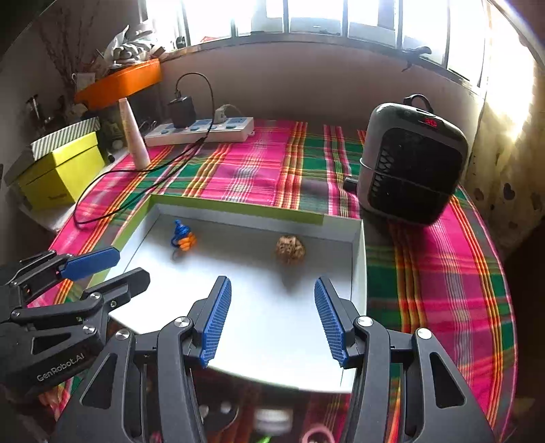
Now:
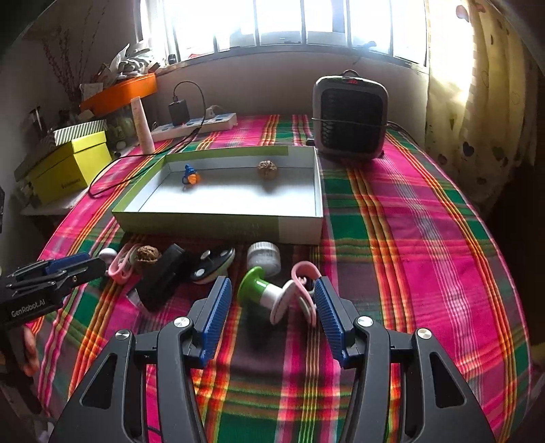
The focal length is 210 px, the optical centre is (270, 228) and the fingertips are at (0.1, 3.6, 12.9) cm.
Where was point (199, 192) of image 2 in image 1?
[193, 268]
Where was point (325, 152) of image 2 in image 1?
[369, 211]
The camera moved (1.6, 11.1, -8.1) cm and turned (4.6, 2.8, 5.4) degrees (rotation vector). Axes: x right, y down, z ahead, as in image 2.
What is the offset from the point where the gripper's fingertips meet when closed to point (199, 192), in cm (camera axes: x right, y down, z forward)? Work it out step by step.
Same point in image 1: (193, 268)
Lens distortion: small
Without the rotation = (193, 268) rotated by (-4.6, -2.8, -5.4) degrees = (185, 295)
Shift in y = 295 - 192 = 103 px
Pixels from centre = 295 - 228 = 67 px
Depth = (focal length * move down - pixels from centre * move ahead) / shift = (210 * 11.1 - 67 * (-8.1)) / 103 = (2331 - (-542.7)) / 103 = 2873.7 / 103 = 27.9 cm
Right of the camera ~ -10.0 cm
Down from the camera ~ -5.1 cm
Offset = (right, down, depth) - fingertips = (-10.0, -5.1, 27.9) - (0.1, 3.6, 12.9) = (-10.1, -8.7, 15.0) cm
Is that point where the fingertips would close? no
